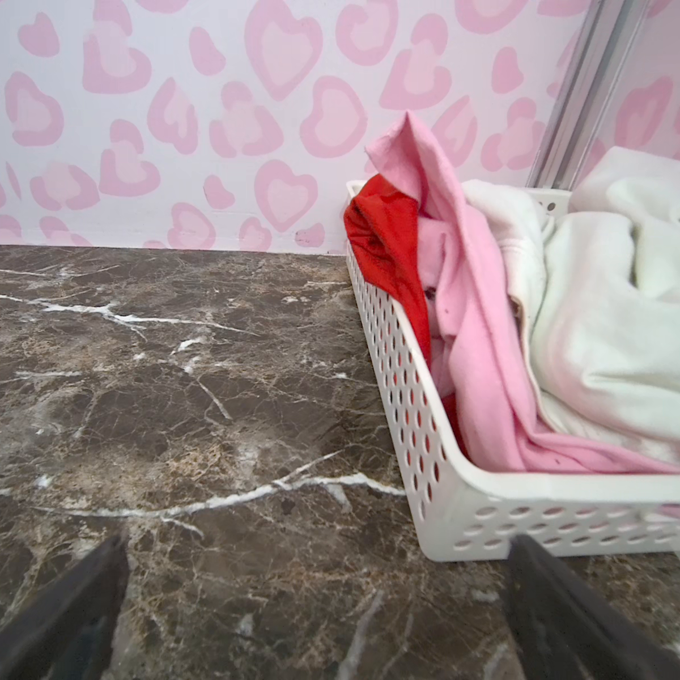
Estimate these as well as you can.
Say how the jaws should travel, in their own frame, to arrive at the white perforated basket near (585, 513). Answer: Right: 104 mm, then down: 34 mm, then forward: 43 mm.
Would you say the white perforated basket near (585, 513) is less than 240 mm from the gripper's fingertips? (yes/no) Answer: Yes.
